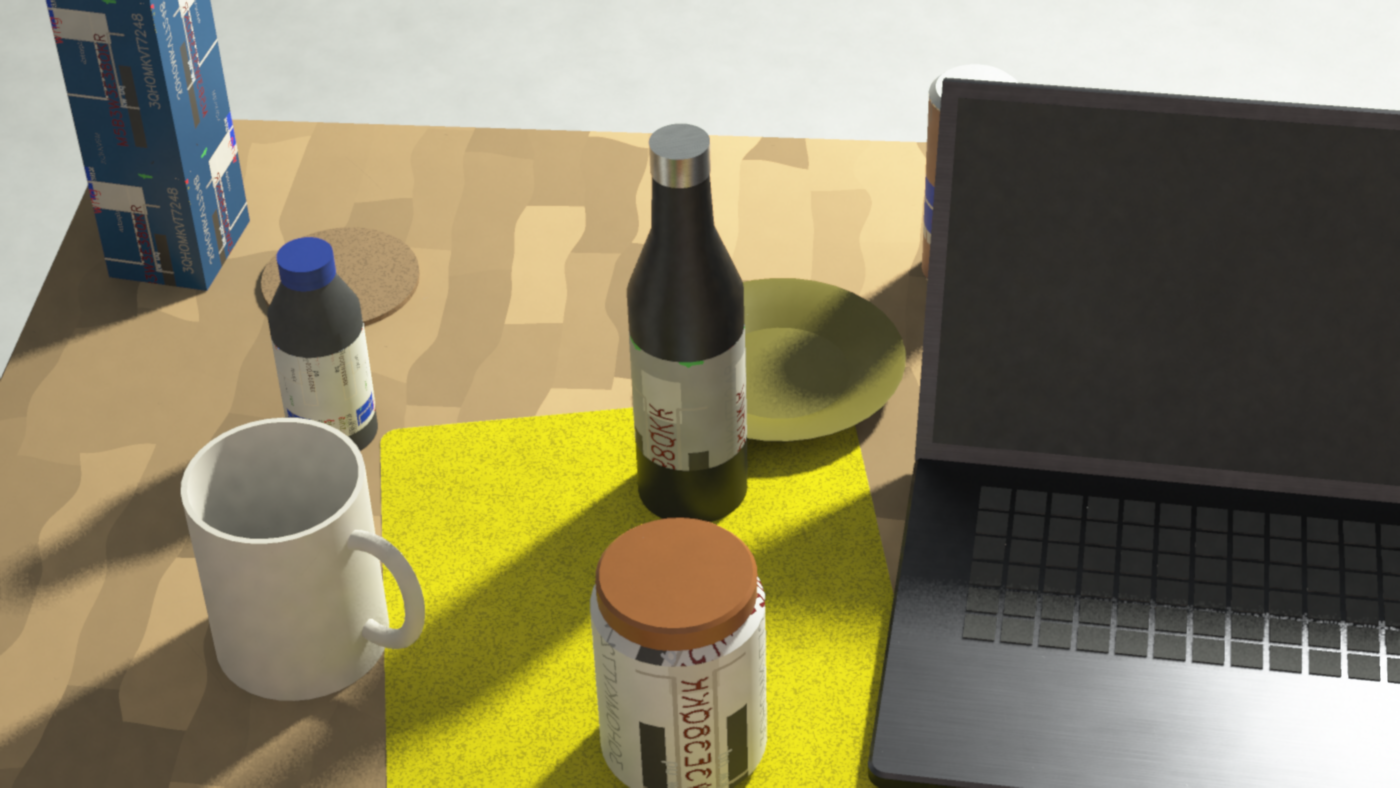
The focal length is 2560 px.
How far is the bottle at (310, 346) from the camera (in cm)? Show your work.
True size ≈ 4.9 cm
Edge pixels: (274, 353), (365, 338)
Apparent size = sqrt((365 - 274)^2 + (353 - 338)^2) = 92 px
Depth = focal length * true size / apparent size = 2560 * 4.9 / 92 = 136.3 cm
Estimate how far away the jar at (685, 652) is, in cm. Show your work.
True size ≈ 7.9 cm
Edge pixels: (594, 654), (765, 652)
Apparent size = sqrt((765 - 594)^2 + (654 - 652)^2) = 171 px
Depth = focal length * true size / apparent size = 2560 * 7.9 / 171 = 118.3 cm
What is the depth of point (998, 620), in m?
1.30
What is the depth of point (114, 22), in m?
1.42
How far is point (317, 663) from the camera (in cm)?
127.3
